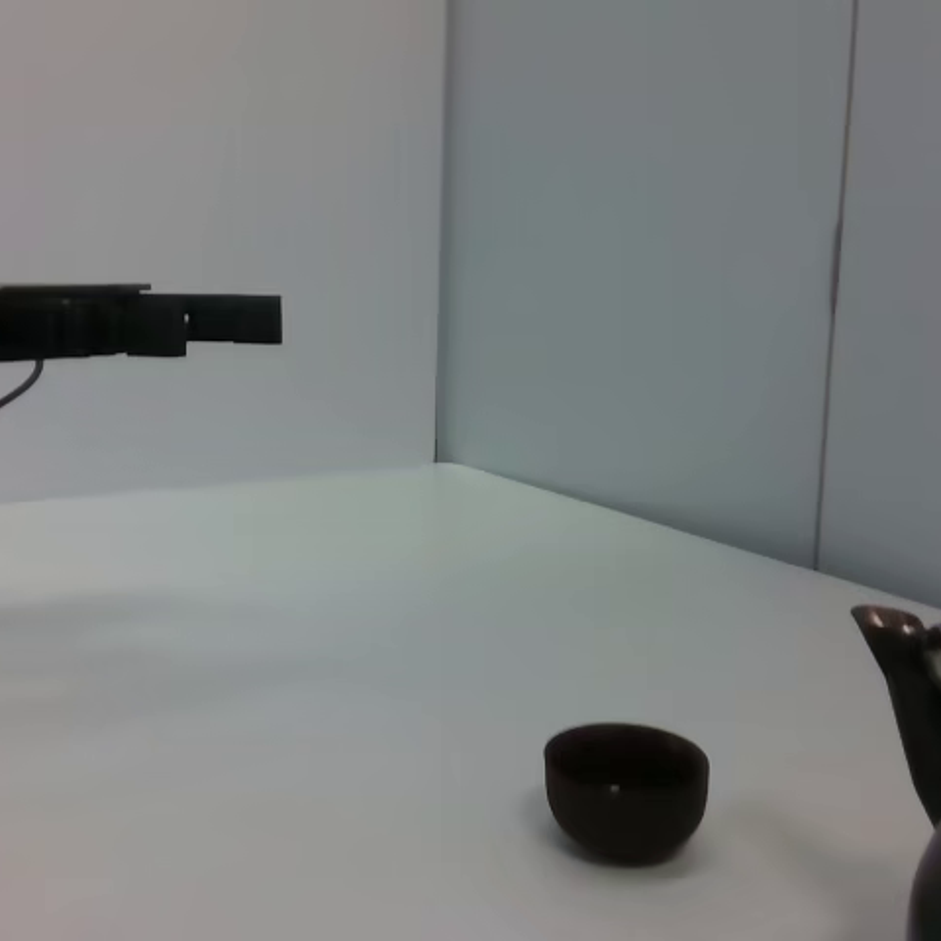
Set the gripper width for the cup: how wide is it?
approximately 49 mm

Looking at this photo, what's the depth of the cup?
approximately 356 mm

